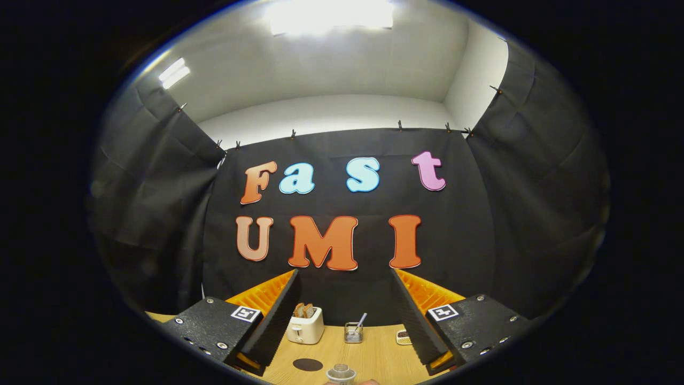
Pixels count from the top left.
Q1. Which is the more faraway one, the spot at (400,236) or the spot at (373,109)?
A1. the spot at (373,109)

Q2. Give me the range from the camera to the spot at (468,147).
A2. 91.2 centimeters

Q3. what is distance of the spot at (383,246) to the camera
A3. 71.8 centimeters

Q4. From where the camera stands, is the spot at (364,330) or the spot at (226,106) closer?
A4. the spot at (364,330)

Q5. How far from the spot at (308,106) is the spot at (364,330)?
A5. 268.0 centimeters

